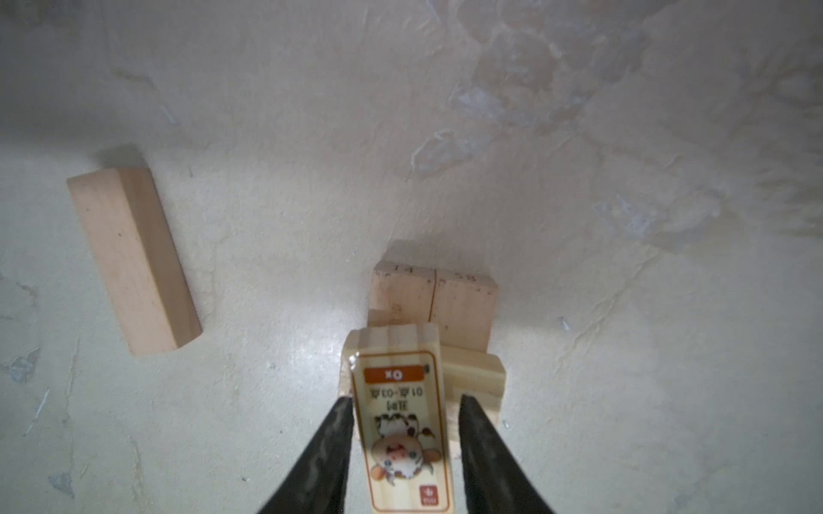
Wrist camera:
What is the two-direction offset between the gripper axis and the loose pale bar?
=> It needs 113mm left and 30mm up.
